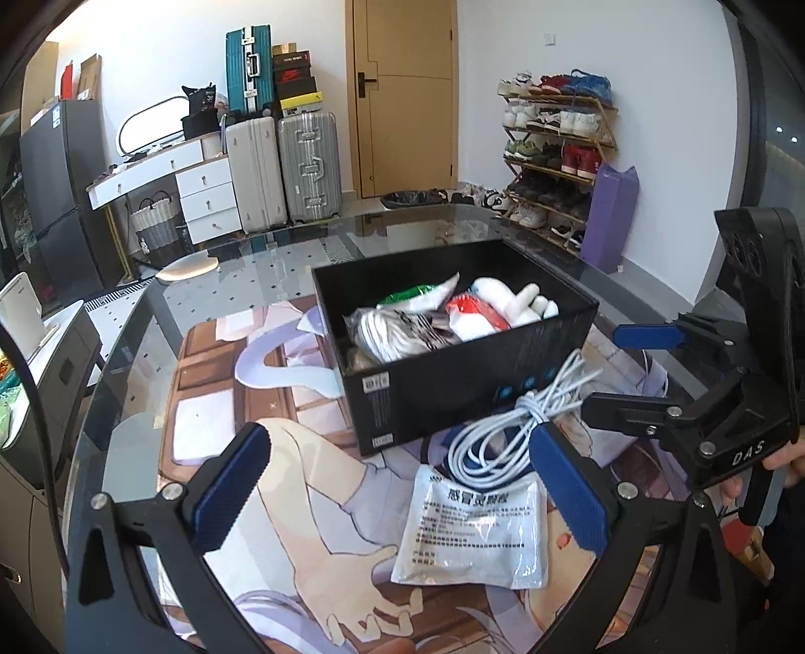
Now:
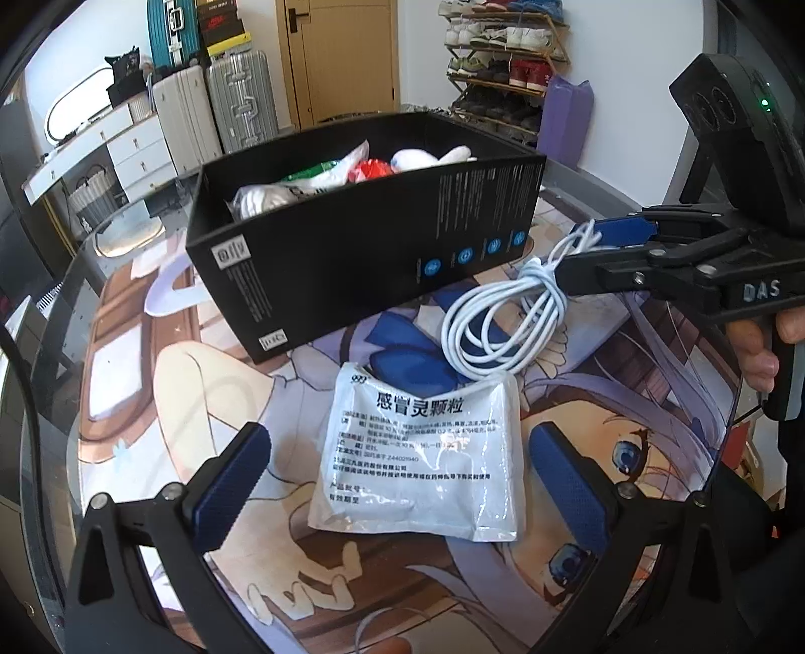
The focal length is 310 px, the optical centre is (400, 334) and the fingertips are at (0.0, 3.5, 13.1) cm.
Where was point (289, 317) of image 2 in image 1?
[397, 425]
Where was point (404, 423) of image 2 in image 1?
[466, 510]
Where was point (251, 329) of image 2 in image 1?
[370, 432]
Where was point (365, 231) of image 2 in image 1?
[468, 371]
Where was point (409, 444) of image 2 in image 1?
[469, 524]
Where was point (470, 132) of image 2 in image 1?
[538, 268]
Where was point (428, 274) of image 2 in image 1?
[502, 397]
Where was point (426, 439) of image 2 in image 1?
[481, 520]
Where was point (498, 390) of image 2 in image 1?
[532, 487]
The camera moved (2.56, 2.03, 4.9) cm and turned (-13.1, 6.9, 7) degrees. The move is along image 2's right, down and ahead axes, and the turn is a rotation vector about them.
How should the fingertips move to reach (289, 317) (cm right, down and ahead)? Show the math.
In image 1: (397, 425)
Lens distortion: too large to triangulate
Depth by eye ≈ 13.3 cm
Right of the camera ≈ -5.0 cm
Down from the camera ≈ -0.8 cm
Offset = (right, down, depth) - fingertips = (-5.0, -0.8, 13.3) - (0.0, 3.5, 13.1) = (-5.0, -4.3, 0.2) cm
If I closed now, would that point be between the fingertips? no
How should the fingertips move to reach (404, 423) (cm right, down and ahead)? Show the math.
In image 1: (466, 510)
Lens distortion: too large to triangulate
Depth by eye ≈ 11.7 cm
Right of the camera = (x - centre x) * depth / focal length = (404 - 400) * 11.7 / 310 = 0.2 cm
Down from the camera = (y - centre y) * depth / focal length = (423 - 334) * 11.7 / 310 = 3.4 cm
Offset = (right, down, depth) - fingertips = (0.2, 3.4, 11.7) - (0.0, 3.5, 13.1) = (0.2, -0.1, -1.4) cm
If I closed now, would that point be between the fingertips? yes
